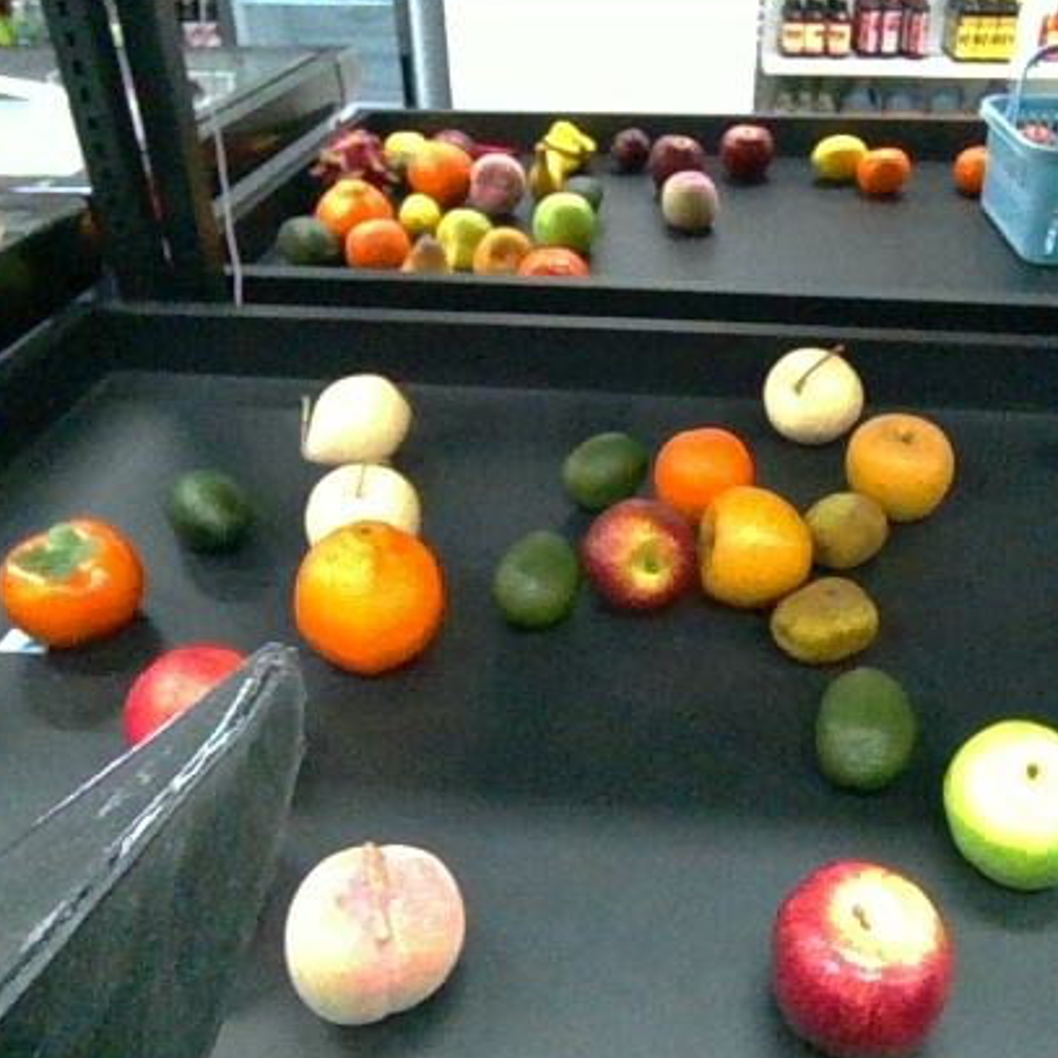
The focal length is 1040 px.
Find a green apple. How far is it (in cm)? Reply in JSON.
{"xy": [1028, 794], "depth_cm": 54.1}
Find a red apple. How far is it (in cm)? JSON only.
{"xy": [859, 942], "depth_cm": 45.9}
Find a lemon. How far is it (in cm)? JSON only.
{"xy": [835, 157], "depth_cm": 164.9}
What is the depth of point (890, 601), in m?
0.760
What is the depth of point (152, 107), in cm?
101.7
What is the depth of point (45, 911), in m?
0.065
